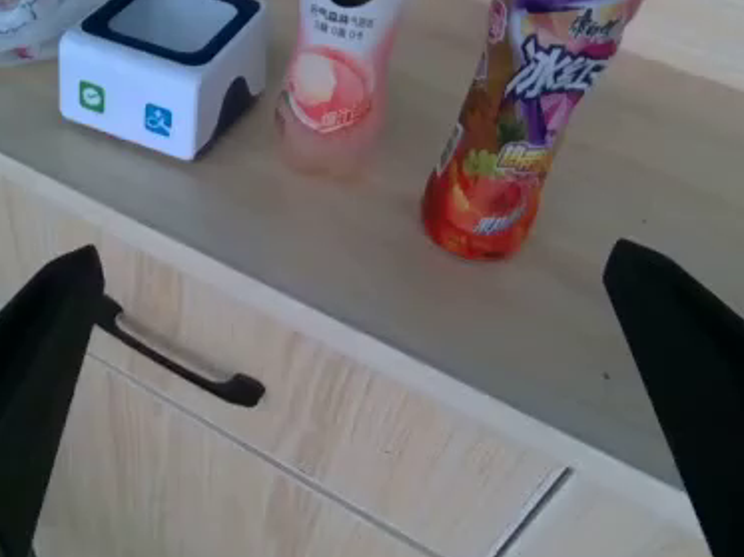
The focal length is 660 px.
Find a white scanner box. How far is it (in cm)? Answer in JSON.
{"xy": [164, 70], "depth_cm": 35.8}
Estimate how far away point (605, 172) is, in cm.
46.5
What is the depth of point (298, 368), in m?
0.355
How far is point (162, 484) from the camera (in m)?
0.551
